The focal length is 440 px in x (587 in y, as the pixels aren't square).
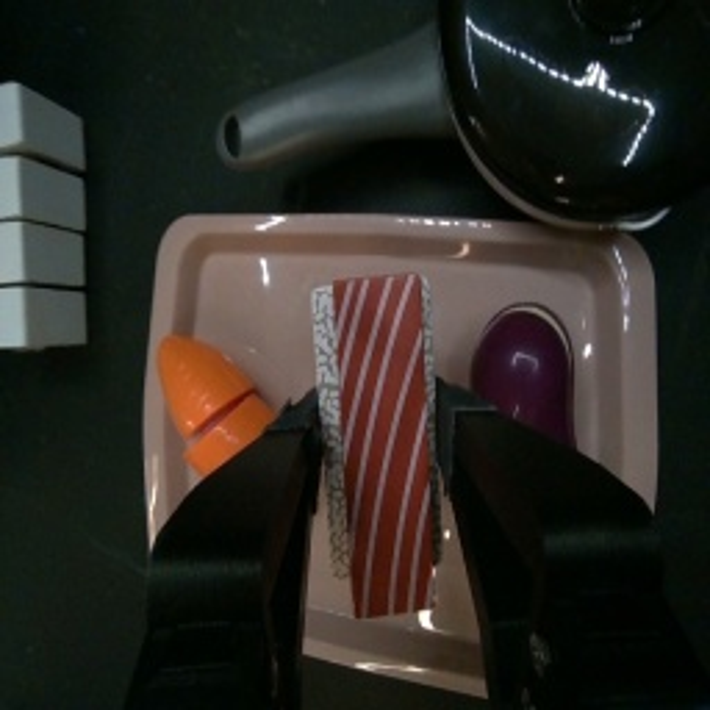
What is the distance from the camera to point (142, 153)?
22.1cm

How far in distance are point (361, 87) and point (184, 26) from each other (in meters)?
0.12

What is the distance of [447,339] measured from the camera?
17.7 cm

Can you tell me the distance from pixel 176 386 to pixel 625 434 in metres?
0.17

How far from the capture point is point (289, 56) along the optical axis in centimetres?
19.8

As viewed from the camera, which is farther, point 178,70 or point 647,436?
point 178,70

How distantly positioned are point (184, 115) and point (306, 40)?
0.07 m

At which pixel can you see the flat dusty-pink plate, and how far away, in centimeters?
[250,278], 20.2 centimeters

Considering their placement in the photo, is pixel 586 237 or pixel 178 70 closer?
pixel 586 237

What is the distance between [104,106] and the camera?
0.23m

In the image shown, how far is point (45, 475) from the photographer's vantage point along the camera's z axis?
0.25 metres

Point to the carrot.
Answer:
[212,395]

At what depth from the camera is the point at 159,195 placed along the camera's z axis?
219mm

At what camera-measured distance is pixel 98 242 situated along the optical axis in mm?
231

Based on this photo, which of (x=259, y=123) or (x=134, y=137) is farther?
(x=134, y=137)

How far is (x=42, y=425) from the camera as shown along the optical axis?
0.25m

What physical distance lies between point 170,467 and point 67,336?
80 millimetres

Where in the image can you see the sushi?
(386, 434)

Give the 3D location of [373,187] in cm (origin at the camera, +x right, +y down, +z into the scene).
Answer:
(0.7, -5.4, 19.0)

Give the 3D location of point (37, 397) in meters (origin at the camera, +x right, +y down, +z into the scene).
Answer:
(-0.184, 0.019, 0.247)
